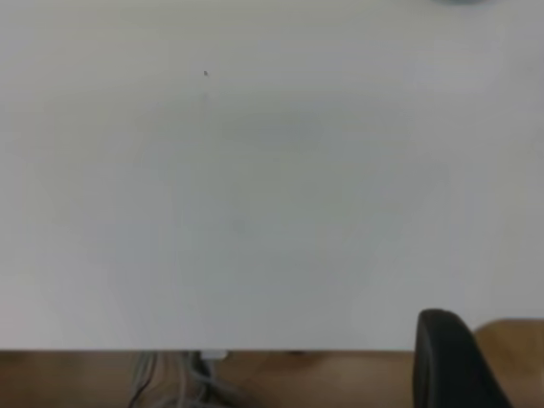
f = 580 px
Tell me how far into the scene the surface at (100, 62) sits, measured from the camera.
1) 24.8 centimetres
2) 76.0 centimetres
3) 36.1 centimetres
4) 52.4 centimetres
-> 4
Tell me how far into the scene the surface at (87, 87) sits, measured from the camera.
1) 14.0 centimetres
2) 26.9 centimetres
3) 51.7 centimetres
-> 3
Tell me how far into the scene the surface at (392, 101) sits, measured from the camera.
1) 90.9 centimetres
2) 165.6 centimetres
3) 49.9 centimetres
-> 3
